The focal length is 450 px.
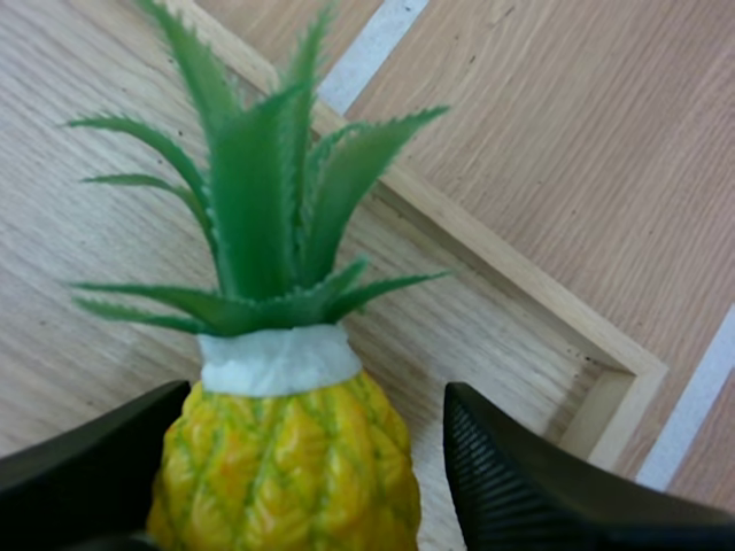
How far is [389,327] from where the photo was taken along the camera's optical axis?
135 mm

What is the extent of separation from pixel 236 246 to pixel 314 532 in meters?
0.049

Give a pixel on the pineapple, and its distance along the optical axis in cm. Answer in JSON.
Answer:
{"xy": [288, 460], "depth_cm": 7.2}

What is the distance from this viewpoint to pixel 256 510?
0.229ft

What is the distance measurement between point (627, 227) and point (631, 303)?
2.7 centimetres

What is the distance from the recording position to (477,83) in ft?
0.492

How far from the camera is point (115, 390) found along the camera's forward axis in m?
0.125

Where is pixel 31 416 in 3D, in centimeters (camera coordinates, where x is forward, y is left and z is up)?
(12.3, 9.4, -3.8)

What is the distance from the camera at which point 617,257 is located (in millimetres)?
154

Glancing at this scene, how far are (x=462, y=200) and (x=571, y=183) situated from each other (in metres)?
0.040

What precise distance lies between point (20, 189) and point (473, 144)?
0.137 metres

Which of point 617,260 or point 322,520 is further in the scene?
point 617,260

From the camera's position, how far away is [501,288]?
136 millimetres

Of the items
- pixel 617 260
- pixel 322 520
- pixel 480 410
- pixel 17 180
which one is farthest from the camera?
pixel 617 260

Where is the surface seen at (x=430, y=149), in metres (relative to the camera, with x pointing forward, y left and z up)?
(0.147, -0.020, 0.043)

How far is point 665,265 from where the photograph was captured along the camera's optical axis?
0.512 feet

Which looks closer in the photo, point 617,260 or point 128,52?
point 128,52

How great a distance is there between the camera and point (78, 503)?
72 millimetres
